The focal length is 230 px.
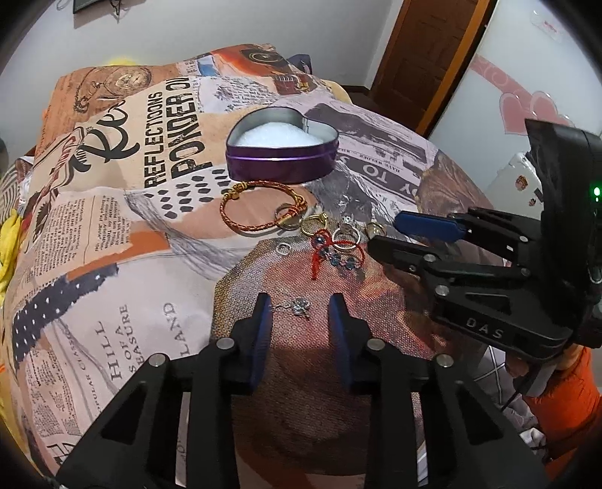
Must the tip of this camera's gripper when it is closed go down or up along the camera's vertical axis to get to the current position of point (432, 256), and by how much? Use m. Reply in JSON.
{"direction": "up", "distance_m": 0.027}

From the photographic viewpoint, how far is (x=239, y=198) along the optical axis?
0.587ft

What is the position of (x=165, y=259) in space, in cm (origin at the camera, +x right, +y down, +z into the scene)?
(-7.9, 1.0, 11.8)

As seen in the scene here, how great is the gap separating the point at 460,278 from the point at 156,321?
157 mm

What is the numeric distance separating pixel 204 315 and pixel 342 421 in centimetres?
8.7

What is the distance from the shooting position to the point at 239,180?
19.0cm

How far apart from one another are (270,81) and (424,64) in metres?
1.730

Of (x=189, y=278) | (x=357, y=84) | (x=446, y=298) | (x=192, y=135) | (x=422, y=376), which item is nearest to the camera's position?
(x=422, y=376)

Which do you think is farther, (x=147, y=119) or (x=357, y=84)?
(x=357, y=84)

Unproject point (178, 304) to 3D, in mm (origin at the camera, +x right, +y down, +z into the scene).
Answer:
(-63, 32, 103)

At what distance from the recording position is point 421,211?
0.191 m

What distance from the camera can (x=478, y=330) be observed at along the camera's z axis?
0.079 m

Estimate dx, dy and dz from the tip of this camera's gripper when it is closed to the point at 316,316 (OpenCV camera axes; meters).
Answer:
(0.009, 0.007, -0.004)

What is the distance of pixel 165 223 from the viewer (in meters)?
0.148

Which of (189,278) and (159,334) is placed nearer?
(159,334)

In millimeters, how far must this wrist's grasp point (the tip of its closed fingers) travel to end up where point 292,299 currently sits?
6

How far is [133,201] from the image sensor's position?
153mm

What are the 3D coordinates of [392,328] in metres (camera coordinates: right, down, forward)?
(0.054, 0.051, 0.124)

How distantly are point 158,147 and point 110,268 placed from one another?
17.1 centimetres

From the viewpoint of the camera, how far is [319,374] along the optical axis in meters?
0.104

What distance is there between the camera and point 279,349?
0.109 metres

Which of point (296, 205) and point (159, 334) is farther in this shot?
point (296, 205)

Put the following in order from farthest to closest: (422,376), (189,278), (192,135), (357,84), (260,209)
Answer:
(357,84)
(192,135)
(260,209)
(189,278)
(422,376)

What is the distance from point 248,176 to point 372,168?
0.120 m

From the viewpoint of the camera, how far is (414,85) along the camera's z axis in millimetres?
1405

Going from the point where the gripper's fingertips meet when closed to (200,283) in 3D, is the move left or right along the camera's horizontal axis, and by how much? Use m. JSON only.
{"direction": "left", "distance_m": 0.056}
